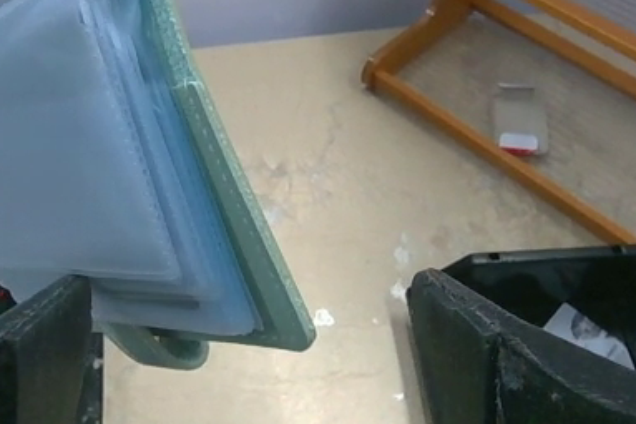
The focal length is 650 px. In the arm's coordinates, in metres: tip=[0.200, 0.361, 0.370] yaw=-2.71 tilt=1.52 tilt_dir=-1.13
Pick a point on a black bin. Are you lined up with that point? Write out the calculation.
Black bin: at (625, 286)
Spot straight below the gripper: (248, 280)
Gap right in the image: about 0.274 m
Gap up in the image: about 0.168 m
Image right, in the arm's axes = (cos(yaw), sin(yaw)) = (cos(-2.71), sin(-2.71)) = (-0.908, -0.418)
Image up, in the arm's axes = (-sin(yaw), cos(yaw)) = (0.418, -0.908)
Move = gap right * image right + gap up * image up = 0.274 * (-0.908, -0.418) + 0.168 * (0.418, -0.908) = (-0.179, -0.267) m
Goal = tip + move = (0.200, 0.361) + (-0.179, -0.267) = (0.021, 0.094) m
Distance to move = sqrt((-0.179)^2 + (-0.267)^2) = 0.321 m
Lined up (within 0.02 m)? 0.321 >= 0.02, so no
